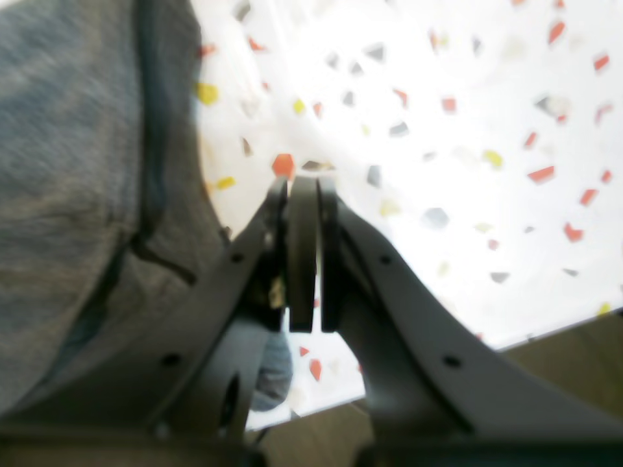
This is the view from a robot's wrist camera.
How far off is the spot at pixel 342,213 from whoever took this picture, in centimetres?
10.1 cm

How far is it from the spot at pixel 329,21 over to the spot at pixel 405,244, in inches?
4.5 in

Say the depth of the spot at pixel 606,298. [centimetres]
18.8 cm

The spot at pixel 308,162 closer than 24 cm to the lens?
yep

